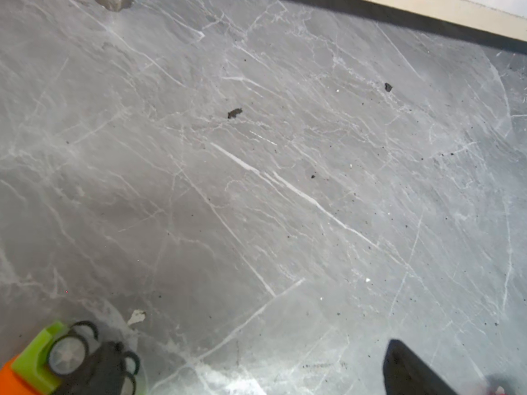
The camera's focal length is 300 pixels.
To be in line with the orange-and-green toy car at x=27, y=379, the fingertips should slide 7.7 cm to the left.
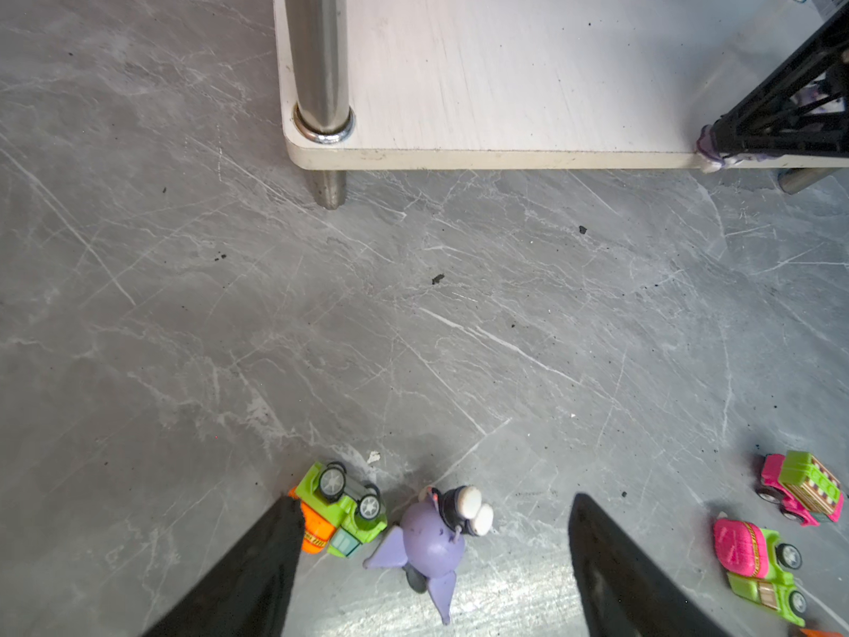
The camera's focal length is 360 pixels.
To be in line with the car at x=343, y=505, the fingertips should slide 4.4 cm to the left.
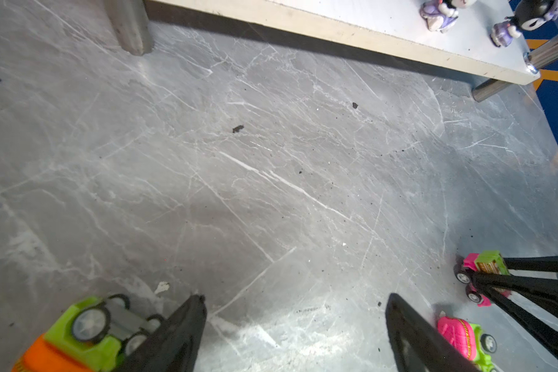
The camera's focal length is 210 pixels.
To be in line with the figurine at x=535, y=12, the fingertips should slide 25.1 cm to the right.
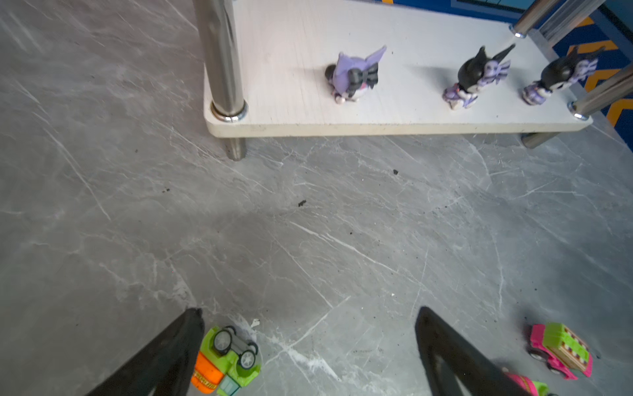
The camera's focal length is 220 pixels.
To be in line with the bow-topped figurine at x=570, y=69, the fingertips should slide 29.3 cm to the right.
